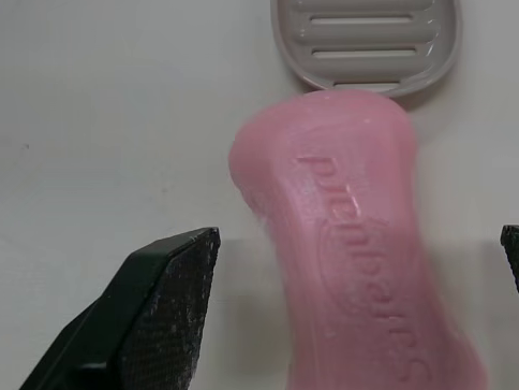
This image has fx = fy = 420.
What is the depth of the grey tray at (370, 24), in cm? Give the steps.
Actual span: about 5.7 cm
Edges: (273, 24), (460, 24)
Span in pixels = 460 - 273 = 187 px
Depth = focal length * actual span / span in pixels = 420 * 5.7 / 187 = 12.8 cm
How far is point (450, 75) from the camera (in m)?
0.131
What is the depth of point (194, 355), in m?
0.082
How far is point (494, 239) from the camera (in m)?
0.113
